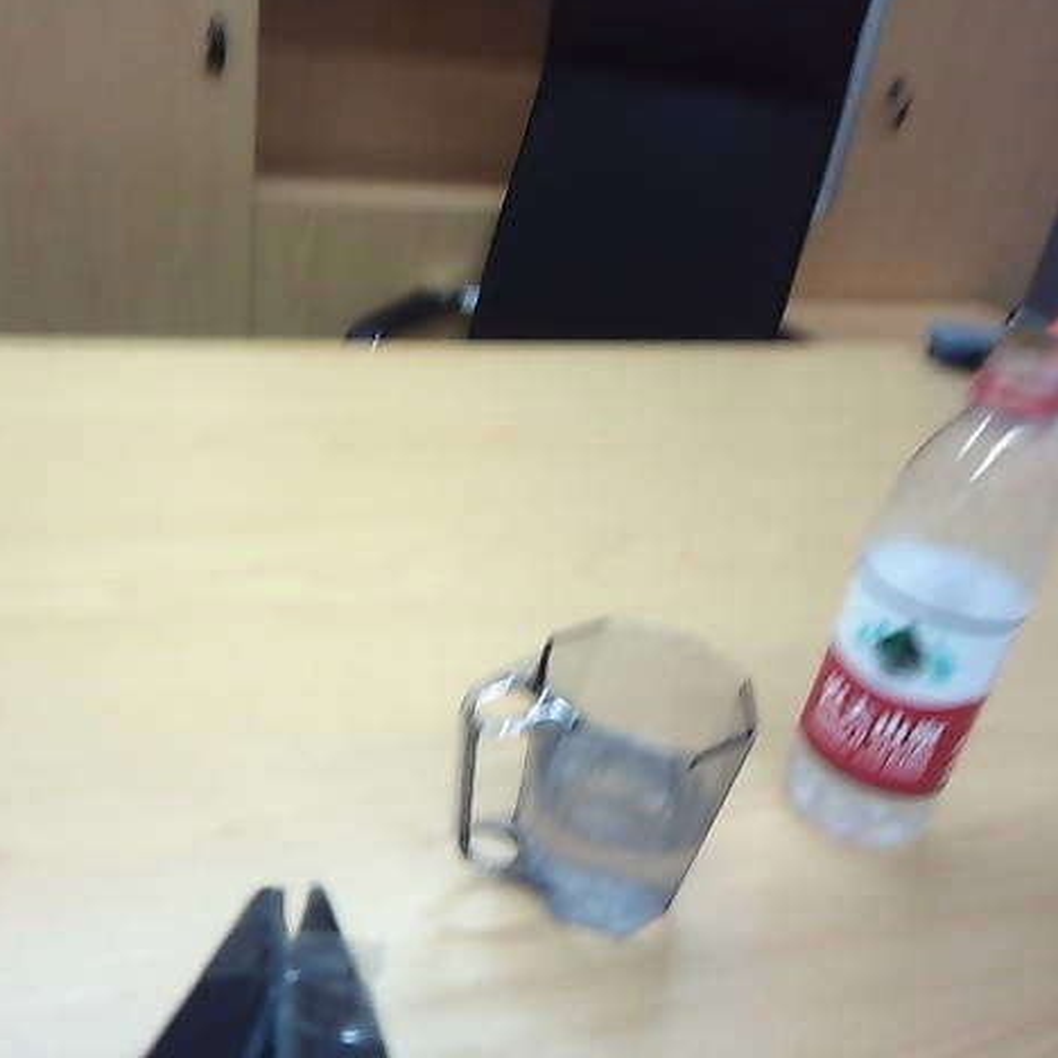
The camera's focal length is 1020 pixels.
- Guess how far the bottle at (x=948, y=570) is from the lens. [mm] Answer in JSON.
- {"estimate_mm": 398}
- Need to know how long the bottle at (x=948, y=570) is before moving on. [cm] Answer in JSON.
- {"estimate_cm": 22.9}
